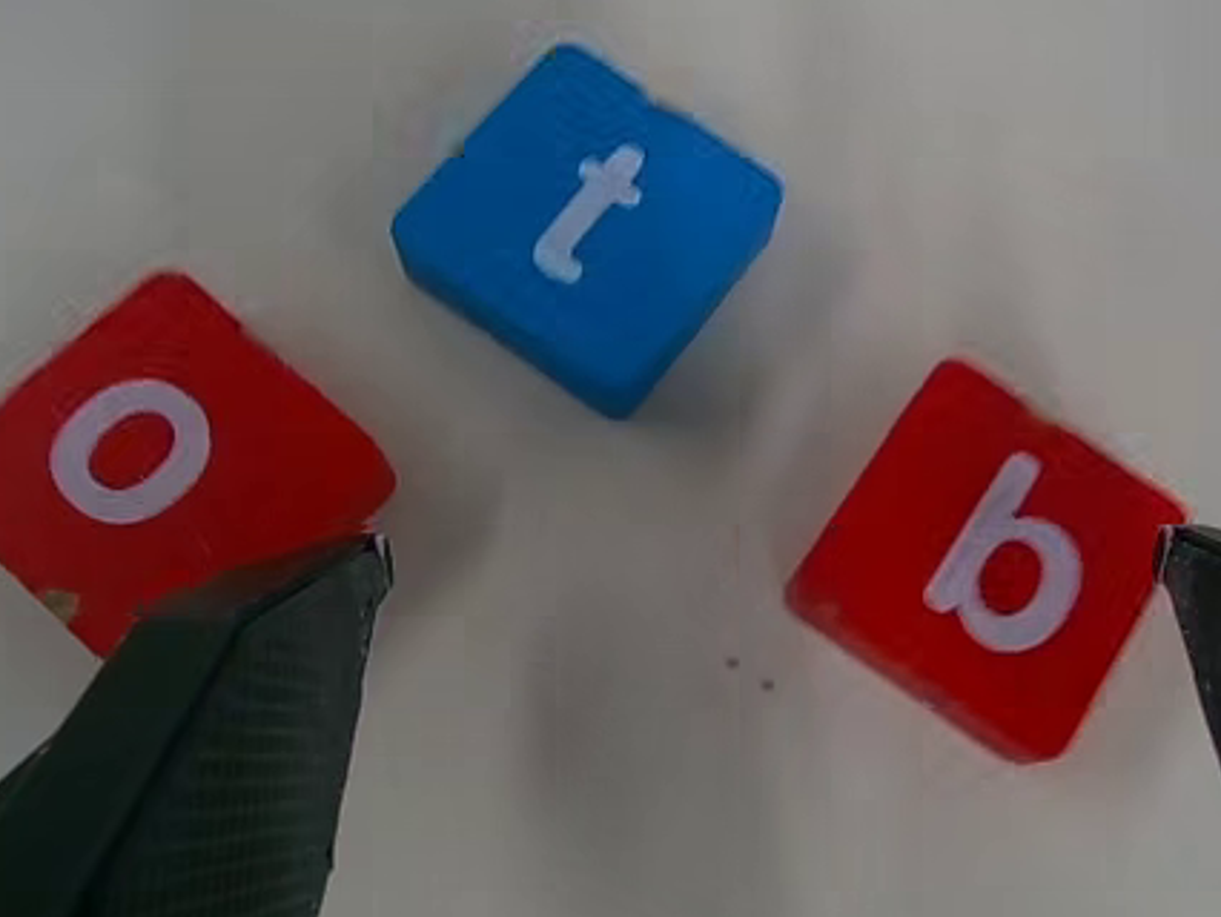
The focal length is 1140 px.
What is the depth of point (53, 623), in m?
0.12
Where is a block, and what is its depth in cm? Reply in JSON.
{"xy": [589, 227], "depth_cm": 12.5}
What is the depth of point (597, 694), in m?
0.13
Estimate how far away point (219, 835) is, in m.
0.07
